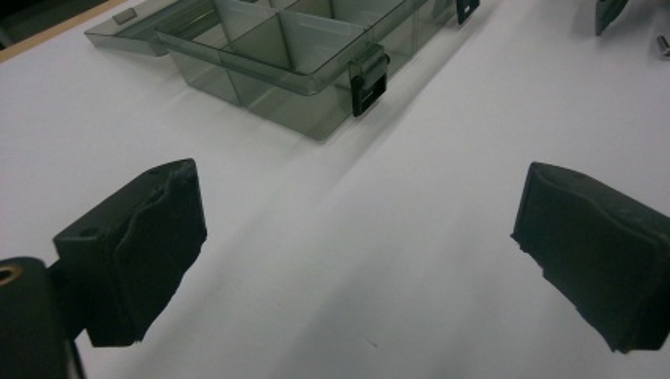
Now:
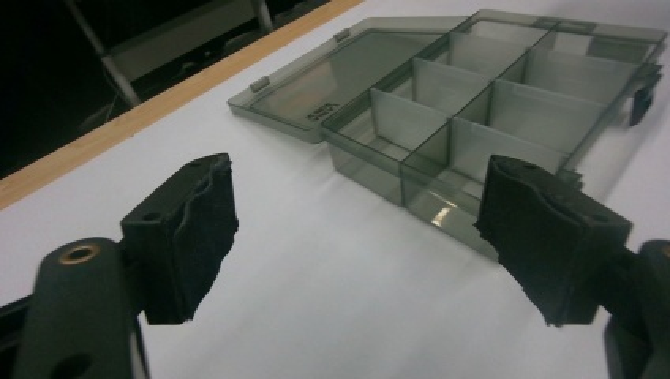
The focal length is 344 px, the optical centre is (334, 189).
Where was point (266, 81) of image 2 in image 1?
[132, 12]
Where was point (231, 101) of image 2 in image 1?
[90, 31]
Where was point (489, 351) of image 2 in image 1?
[297, 213]
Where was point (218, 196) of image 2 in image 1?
on the gripper
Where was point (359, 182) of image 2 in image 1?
[207, 91]
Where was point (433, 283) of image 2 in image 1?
[260, 166]
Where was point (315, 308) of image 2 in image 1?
hidden
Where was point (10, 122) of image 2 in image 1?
out of view
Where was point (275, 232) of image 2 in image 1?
[116, 144]
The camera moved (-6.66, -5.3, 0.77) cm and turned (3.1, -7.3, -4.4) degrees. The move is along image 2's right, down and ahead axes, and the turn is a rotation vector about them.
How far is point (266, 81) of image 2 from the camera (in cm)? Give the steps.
Match in image 1: (132, 12)
Lens distortion: small
Corrected for the turn = (132, 12) rotated by (-3.1, 7.3, 4.4) degrees = (203, 33)
Disparity in x = 203 - 266 = -63 px
Pixels from centre = 203 - 334 = -131 px
Depth = (focal length * move right - pixels from centre * move ahead) / disparity = (344 * (-6.66) - (-131) * 0.77) / (-63) = (-2291.04 - (-100.87)) / (-63) = -2190.17 / (-63) = 34.8 cm
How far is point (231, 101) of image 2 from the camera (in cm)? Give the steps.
Match in image 1: (90, 31)
Lens distortion: small
Corrected for the turn = (90, 31) rotated by (-3.1, 7.3, 4.4) degrees = (166, 49)
Disparity in x = 166 - 231 = -65 px
Pixels from centre = 166 - 334 = -168 px
Depth = (focal length * move right - pixels from centre * move ahead) / disparity = (344 * (-6.66) - (-168) * 0.77) / (-65) = (-2291.04 - (-129.36)) / (-65) = -2161.68 / (-65) = 33.3 cm
